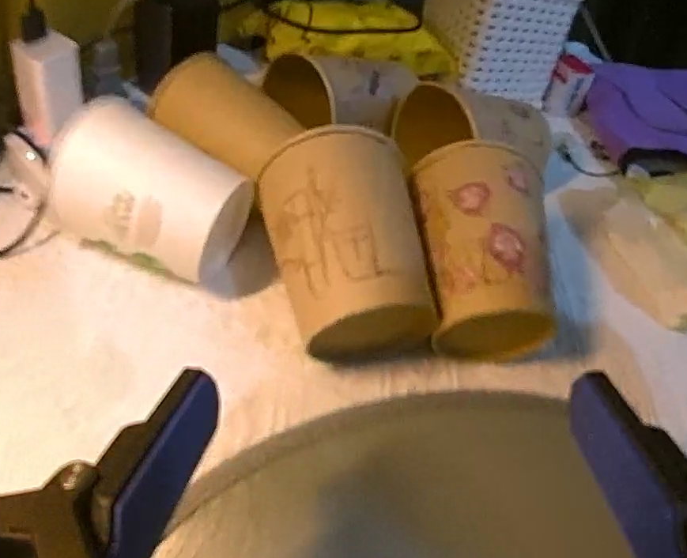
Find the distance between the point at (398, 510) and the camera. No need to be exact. Its depth is about 6 in.
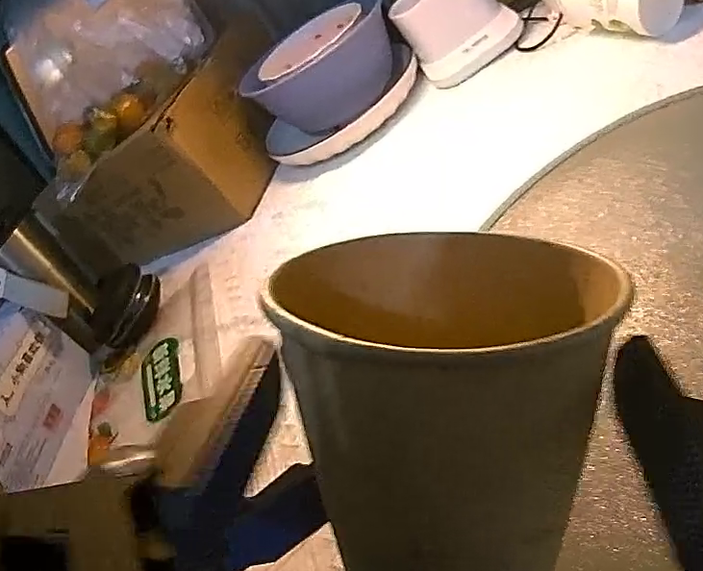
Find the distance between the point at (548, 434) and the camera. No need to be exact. Its depth is about 4 in.
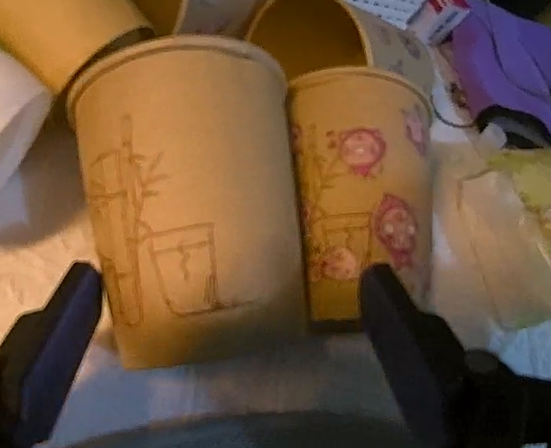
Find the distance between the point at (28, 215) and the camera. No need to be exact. Its depth is about 5 in.
